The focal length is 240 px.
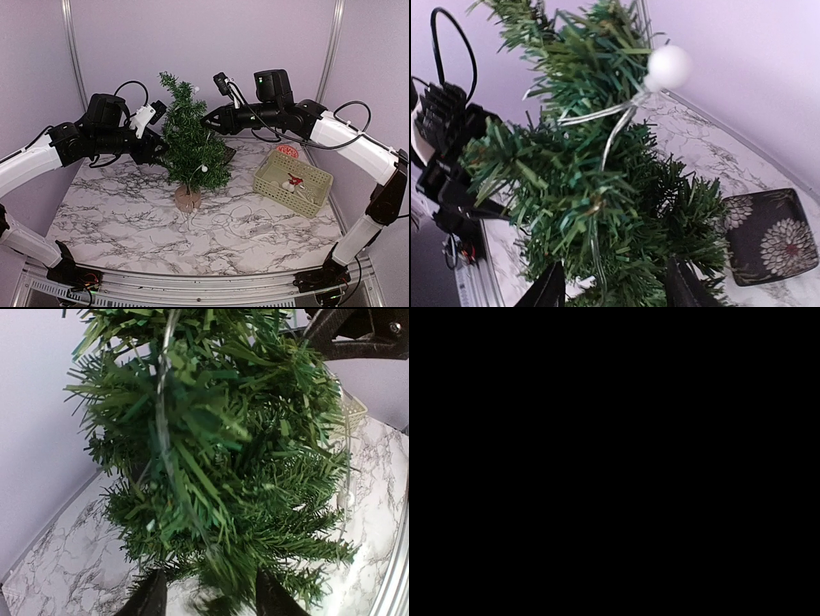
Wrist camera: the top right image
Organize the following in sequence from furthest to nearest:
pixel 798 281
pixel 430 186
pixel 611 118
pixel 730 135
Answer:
pixel 730 135
pixel 798 281
pixel 430 186
pixel 611 118

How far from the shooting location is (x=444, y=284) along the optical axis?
44.4cm

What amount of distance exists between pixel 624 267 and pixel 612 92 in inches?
3.76

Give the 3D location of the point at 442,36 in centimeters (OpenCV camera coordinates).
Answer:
(-43.4, -29.4, 43.0)

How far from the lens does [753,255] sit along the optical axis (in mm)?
372

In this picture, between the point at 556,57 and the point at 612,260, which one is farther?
the point at 612,260

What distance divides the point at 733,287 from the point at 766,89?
0.430m

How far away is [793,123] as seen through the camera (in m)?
0.427

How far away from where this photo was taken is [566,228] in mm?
106

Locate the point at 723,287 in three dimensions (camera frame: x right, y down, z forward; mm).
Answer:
(200, 247, 355)

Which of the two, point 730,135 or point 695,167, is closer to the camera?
point 695,167

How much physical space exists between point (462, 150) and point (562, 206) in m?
0.143

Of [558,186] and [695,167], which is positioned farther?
[695,167]

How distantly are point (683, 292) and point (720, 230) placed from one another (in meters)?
0.420

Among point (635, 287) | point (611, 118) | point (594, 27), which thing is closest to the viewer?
point (594, 27)

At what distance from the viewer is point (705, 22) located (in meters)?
0.505

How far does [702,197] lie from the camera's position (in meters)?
0.160

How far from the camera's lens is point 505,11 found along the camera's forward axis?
0.088 metres

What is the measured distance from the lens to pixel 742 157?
1.784ft

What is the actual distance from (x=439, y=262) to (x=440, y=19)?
25.76 inches

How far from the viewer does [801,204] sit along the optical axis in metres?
0.391

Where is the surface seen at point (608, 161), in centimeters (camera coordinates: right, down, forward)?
(-0.3, 0.4, 11.5)
